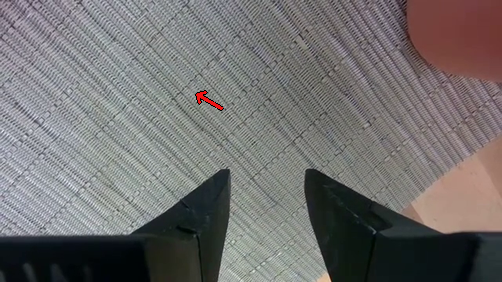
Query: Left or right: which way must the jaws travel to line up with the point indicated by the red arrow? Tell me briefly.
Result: Looks like left.
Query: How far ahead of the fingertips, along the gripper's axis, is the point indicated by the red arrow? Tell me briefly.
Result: 27 mm from the fingertips.
